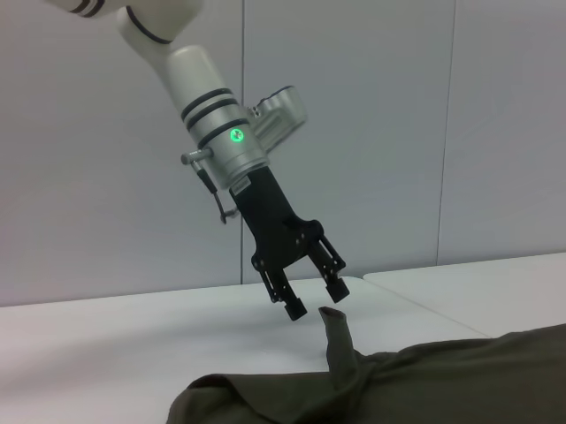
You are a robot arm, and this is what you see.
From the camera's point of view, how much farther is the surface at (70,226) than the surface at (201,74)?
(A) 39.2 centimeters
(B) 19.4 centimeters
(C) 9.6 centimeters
(B) 19.4 centimeters
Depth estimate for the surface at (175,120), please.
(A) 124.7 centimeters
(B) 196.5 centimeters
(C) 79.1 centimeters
(C) 79.1 centimeters
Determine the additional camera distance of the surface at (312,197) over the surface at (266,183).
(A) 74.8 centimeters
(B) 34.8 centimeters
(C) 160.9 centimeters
(B) 34.8 centimeters
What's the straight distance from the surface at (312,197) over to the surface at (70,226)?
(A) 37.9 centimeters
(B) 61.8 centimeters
(A) 37.9 centimeters
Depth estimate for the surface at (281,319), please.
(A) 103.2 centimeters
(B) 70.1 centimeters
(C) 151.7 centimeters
(B) 70.1 centimeters
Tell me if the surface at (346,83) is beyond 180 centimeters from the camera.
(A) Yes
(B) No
(B) No
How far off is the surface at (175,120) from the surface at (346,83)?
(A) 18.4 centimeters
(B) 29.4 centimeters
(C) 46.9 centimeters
(B) 29.4 centimeters
